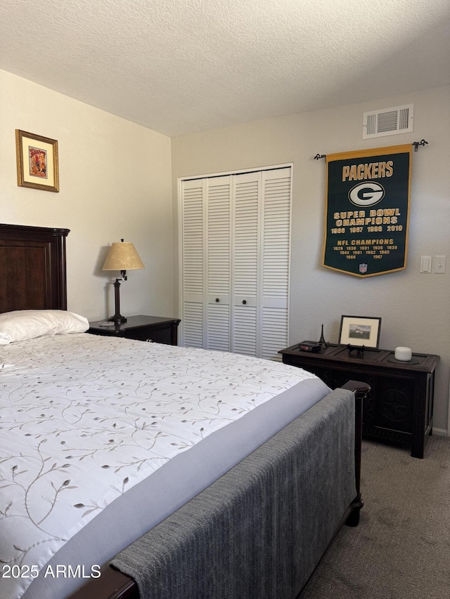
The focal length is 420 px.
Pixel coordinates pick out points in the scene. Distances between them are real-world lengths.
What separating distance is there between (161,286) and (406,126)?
101 inches

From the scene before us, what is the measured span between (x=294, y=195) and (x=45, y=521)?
10.5 feet

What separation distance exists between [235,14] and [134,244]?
86.8 inches

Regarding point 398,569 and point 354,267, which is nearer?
point 398,569

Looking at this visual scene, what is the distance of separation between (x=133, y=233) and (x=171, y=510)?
3193 mm

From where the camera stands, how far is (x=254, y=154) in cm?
376

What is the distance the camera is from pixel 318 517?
1535mm

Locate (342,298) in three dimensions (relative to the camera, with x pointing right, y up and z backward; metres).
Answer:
(0.95, 0.01, -3.40)

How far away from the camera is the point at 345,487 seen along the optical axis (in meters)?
1.80

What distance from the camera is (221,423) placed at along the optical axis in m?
1.32

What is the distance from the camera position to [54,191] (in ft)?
10.5

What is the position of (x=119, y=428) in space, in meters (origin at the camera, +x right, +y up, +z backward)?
(-0.31, -0.37, -1.22)

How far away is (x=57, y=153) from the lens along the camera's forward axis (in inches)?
125

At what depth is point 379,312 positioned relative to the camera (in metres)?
3.24

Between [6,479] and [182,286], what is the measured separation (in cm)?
344

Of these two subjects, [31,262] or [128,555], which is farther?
[31,262]

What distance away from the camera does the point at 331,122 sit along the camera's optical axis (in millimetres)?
3367

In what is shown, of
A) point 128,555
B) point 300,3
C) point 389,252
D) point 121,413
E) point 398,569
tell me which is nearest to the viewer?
point 128,555

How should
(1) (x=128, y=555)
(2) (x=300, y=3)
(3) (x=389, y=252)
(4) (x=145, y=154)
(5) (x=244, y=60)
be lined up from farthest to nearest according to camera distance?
(4) (x=145, y=154)
(3) (x=389, y=252)
(5) (x=244, y=60)
(2) (x=300, y=3)
(1) (x=128, y=555)

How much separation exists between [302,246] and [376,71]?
1365 mm

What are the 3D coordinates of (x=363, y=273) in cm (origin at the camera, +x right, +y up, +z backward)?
(107, 20, -326)

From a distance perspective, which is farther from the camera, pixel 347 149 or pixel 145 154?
pixel 145 154

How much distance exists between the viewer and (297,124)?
352 centimetres
